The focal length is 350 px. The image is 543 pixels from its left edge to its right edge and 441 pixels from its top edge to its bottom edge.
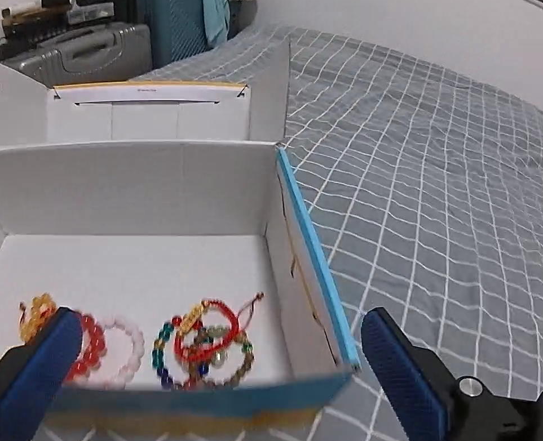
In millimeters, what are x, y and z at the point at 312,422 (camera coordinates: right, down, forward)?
(37, 161, 245)

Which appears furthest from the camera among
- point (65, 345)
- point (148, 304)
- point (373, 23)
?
point (373, 23)

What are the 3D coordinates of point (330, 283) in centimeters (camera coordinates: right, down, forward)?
(3.8, 3.9, 21.5)

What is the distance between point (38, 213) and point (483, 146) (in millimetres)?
921

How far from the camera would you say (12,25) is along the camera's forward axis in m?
0.60

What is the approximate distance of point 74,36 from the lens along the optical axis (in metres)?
0.70

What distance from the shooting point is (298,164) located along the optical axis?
55.1cm

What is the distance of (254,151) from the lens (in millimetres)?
334

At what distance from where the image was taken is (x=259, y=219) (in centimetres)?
39.1

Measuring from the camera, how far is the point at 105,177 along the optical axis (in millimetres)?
321

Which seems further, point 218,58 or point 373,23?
point 373,23

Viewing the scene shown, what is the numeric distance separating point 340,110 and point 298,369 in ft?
2.10

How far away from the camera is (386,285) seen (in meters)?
0.37

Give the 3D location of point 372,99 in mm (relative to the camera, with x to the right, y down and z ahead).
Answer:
(273, -314, 851)

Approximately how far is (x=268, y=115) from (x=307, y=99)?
414mm

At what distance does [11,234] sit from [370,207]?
1.560ft

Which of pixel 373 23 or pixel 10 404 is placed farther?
pixel 373 23

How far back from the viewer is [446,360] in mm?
301

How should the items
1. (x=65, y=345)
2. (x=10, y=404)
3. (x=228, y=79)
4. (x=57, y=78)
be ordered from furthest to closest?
(x=228, y=79)
(x=57, y=78)
(x=65, y=345)
(x=10, y=404)

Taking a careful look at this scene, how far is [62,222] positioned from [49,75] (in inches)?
20.09

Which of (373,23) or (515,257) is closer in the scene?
(515,257)

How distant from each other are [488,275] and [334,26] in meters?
1.05

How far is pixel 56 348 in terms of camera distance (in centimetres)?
8.1
